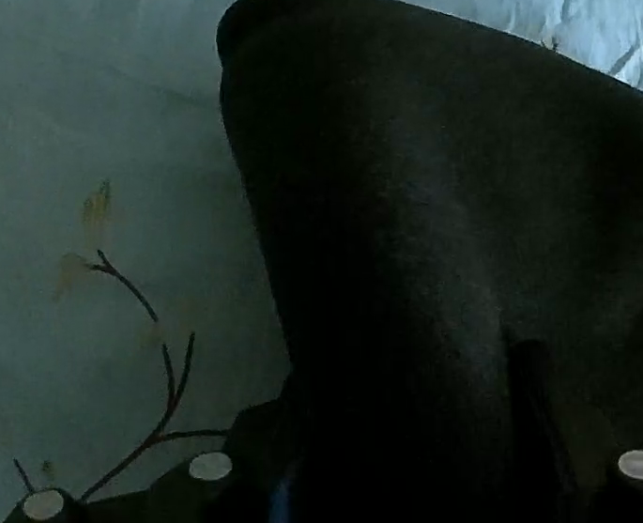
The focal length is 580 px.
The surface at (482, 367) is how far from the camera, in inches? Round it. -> 4 in.
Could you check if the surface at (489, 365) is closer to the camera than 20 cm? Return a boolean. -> True
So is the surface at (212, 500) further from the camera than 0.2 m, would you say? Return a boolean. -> False
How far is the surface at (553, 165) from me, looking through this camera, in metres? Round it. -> 0.14 m.
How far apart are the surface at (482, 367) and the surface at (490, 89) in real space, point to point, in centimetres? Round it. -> 7 cm.
